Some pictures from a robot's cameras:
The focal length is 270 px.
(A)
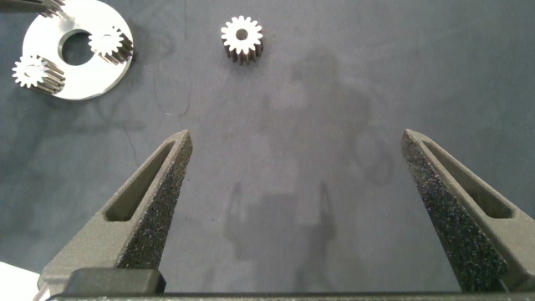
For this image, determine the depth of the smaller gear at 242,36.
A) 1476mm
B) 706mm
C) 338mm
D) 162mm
C) 338mm

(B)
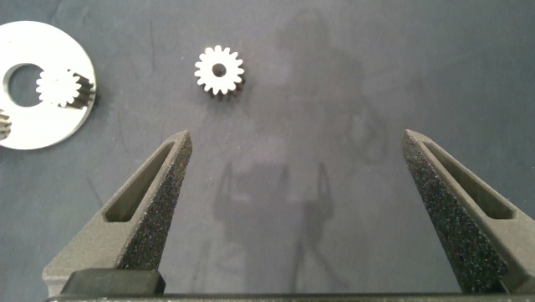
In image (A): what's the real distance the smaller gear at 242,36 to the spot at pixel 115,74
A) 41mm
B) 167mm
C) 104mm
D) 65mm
B) 167mm

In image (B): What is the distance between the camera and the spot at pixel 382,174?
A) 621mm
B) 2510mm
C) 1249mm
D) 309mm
D) 309mm

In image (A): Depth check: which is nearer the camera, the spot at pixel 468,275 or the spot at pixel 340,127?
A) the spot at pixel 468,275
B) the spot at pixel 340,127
A) the spot at pixel 468,275

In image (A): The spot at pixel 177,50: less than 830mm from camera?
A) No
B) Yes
B) Yes

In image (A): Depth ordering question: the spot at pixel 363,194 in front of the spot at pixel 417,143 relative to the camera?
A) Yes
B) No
B) No

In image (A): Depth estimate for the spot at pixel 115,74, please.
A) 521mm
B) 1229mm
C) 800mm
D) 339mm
D) 339mm

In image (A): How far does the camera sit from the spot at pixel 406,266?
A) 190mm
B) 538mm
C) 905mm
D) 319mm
D) 319mm

